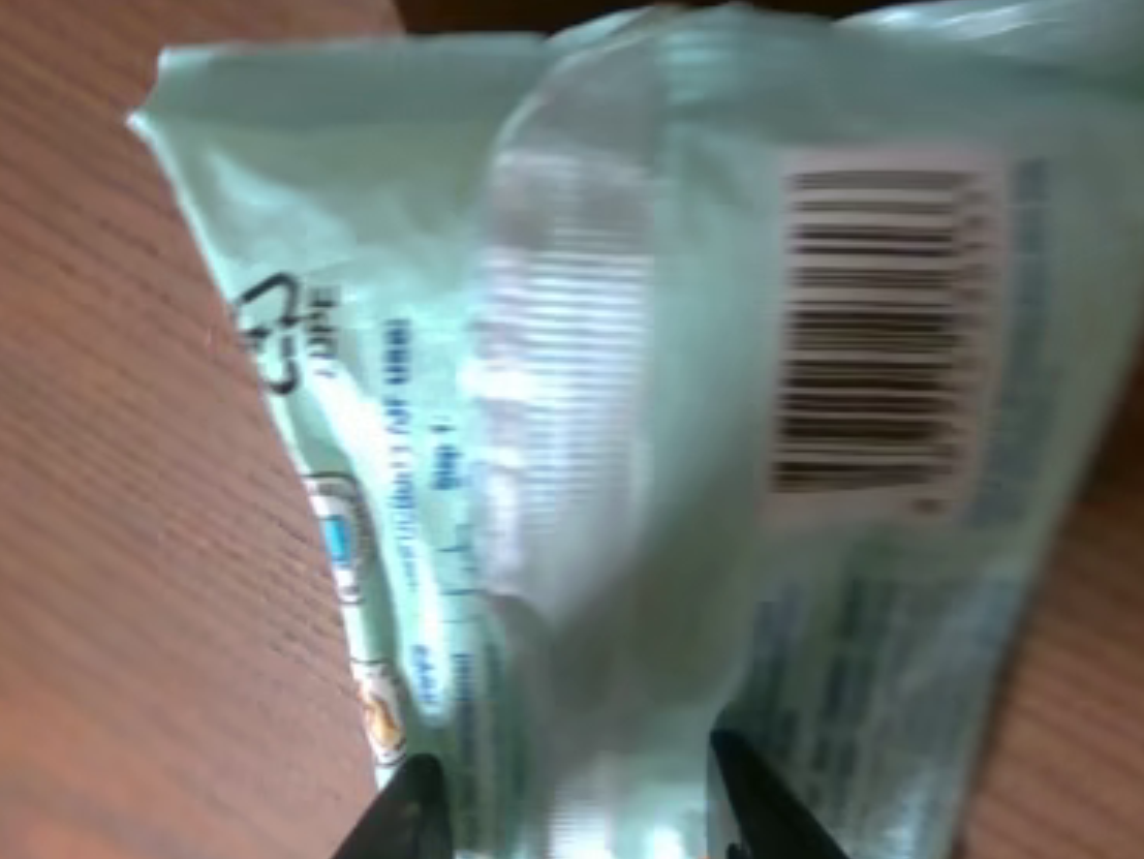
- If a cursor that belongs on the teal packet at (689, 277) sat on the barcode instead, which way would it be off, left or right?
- right
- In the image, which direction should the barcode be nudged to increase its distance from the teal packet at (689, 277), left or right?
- right
